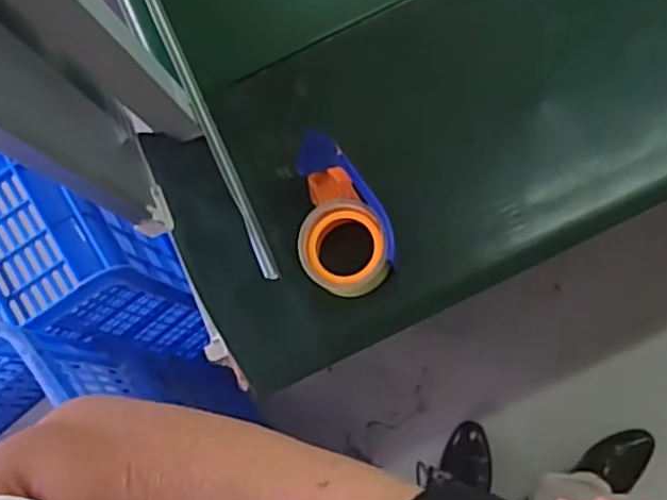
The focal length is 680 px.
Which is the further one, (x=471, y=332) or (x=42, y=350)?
(x=471, y=332)

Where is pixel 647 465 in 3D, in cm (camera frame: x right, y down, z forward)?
(57.9, 39.7, 122.6)

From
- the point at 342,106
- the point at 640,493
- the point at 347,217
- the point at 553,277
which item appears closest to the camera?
the point at 347,217

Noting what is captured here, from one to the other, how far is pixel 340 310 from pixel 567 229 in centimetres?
23.9

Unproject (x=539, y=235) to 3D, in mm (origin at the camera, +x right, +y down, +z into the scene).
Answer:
(205, -14, 674)

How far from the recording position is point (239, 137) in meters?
0.75

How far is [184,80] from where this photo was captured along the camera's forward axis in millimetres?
761

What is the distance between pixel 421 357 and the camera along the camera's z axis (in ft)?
4.51

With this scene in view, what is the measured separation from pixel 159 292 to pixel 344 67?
49.1cm

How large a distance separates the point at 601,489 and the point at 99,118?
95.6 centimetres

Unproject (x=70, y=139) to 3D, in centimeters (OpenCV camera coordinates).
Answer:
(-24.5, -10.2, 65.6)

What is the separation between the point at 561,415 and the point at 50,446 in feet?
3.71

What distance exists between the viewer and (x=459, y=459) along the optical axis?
4.227 feet

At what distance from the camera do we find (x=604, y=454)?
1.22 m

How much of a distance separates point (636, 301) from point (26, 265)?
1.08 metres

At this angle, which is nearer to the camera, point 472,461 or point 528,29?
point 528,29

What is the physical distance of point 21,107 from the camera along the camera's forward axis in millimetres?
607

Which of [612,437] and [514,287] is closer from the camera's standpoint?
[612,437]

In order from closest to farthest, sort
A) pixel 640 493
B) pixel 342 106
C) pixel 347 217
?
pixel 347 217, pixel 342 106, pixel 640 493

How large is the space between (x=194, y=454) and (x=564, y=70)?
615mm

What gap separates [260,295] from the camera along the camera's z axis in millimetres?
694

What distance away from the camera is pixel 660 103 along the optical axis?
691 millimetres

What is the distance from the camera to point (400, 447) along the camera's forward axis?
1.32m
